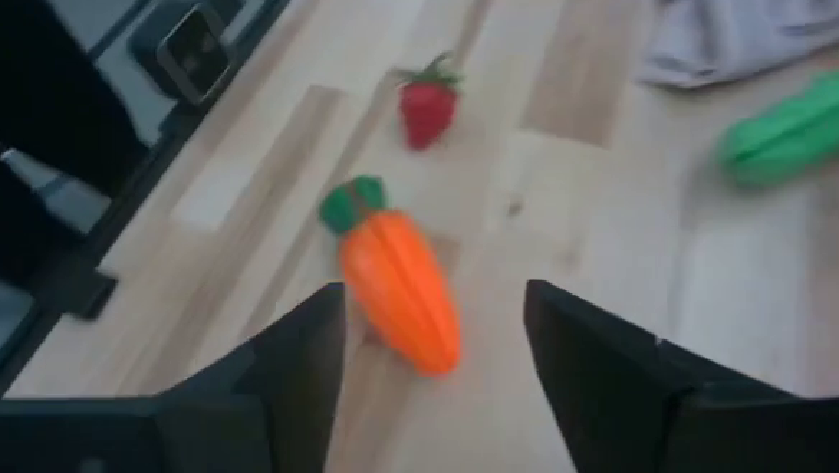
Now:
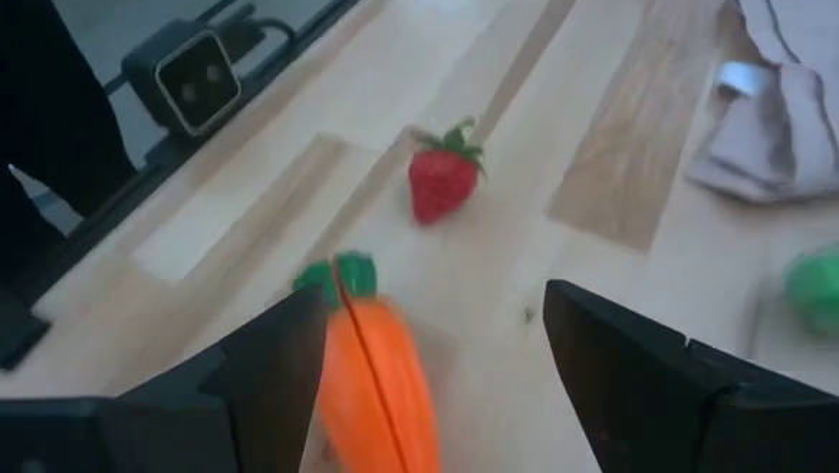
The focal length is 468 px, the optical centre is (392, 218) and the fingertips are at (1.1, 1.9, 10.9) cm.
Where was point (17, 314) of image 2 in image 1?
[87, 275]
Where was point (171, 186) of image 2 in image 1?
[190, 150]
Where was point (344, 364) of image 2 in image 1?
[373, 262]
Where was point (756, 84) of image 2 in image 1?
out of view
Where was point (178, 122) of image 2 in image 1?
[182, 94]
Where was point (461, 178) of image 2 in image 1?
[444, 106]
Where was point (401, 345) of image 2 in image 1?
[417, 242]
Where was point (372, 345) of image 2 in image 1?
[393, 243]
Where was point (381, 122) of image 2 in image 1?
[364, 68]
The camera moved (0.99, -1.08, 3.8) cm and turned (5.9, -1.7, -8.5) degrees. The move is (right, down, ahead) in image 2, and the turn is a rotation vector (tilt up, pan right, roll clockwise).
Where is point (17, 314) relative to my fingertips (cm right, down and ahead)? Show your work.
Match in image 1: (87, 275)
Lens distortion: small
Corrected for the turn = (87, 275) rotated by (-5.9, 1.7, 8.5) degrees = (94, 278)
Parallax in x = 94 - 17 = 77 px
Pixels from centre = 94 - 392 = -298 px
Depth = (focal length · move right - pixels from centre · move ahead) / parallax = (468 · 0.99 - (-298) · 3.8) / 77 = (463.32 - (-1132.4)) / 77 = 1595.72 / 77 = 20.7 cm
Right of the camera ≈ -16.8 cm
Down from the camera ≈ 4.3 cm
From the fingertips = (right, down, depth) - fingertips = (-16.8, 4.3, 20.7) - (1.1, 1.9, 10.9) = (-17.9, 2.4, 9.8) cm
Between the fingers? no
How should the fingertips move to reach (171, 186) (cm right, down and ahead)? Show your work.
Match in image 1: (190, 150)
Lens distortion: small
Corrected for the turn = (190, 150) rotated by (-5.9, 1.7, 8.5) degrees = (217, 172)
Parallax in x = 217 - 171 = 46 px
Pixels from centre = 217 - 392 = -175 px
Depth = (focal length · move right - pixels from centre · move ahead) / parallax = (468 · 0.99 - (-175) · 3.8) / 46 = (463.32 - (-665)) / 46 = 1128.32 / 46 = 24.5 cm
Right of the camera = (x - centre x) · depth / focal length = (171 - 392) · 24.5 / 468 = -11.6 cm
Down from the camera = (y - centre y) · depth / focal length = (186 - 218) · 24.5 / 468 = -1.7 cm
From the fingertips = (right, down, depth) - fingertips = (-11.6, -1.7, 24.5) - (1.1, 1.9, 10.9) = (-12.7, -3.6, 13.6) cm
Between the fingers? no
